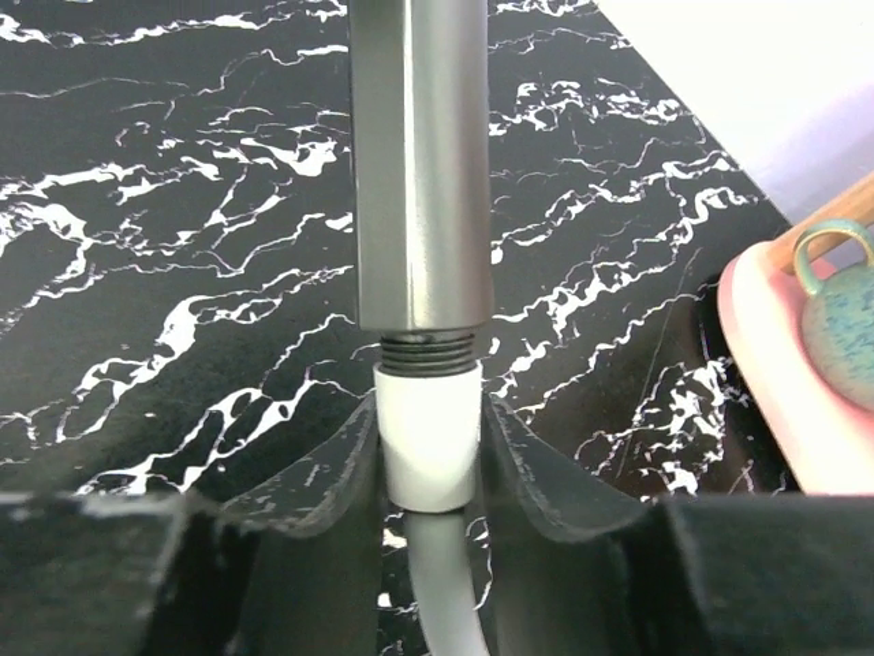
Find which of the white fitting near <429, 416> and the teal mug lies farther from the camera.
The teal mug.
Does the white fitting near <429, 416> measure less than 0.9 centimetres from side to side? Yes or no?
No.
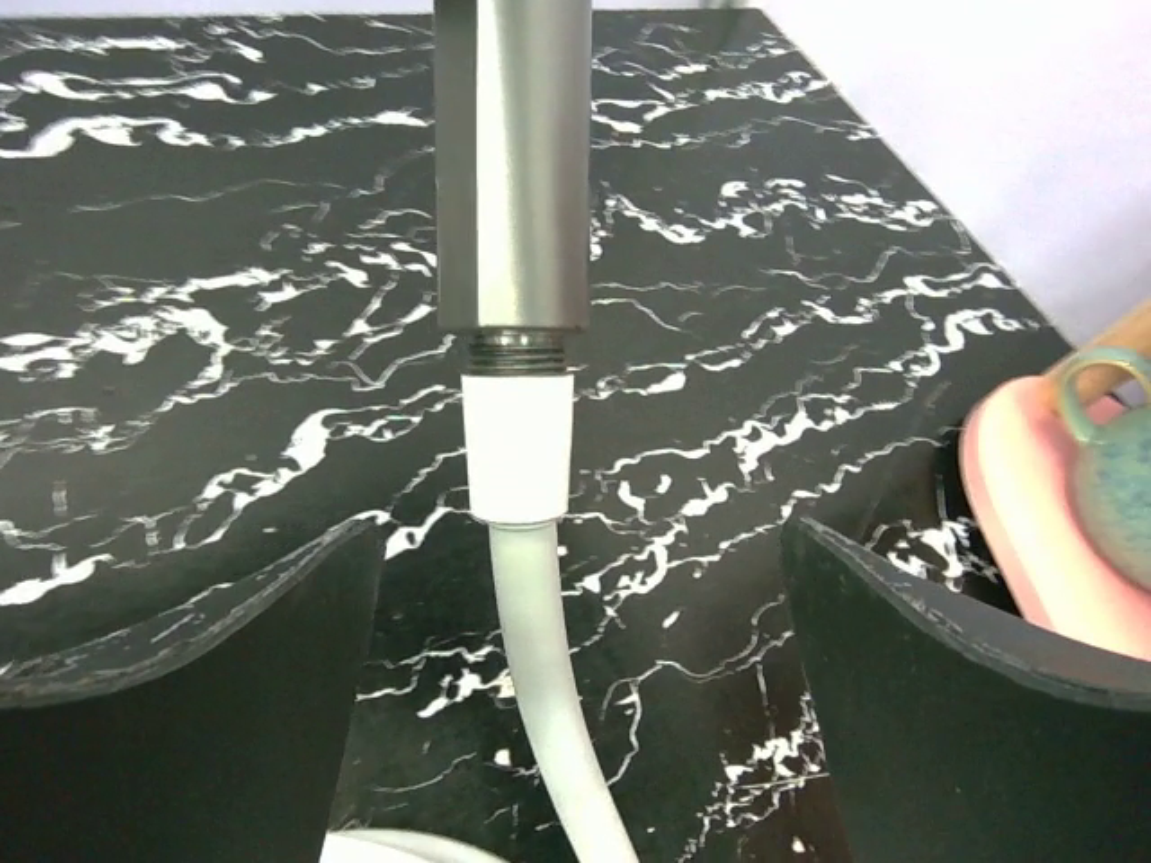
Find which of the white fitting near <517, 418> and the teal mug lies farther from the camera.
The teal mug.
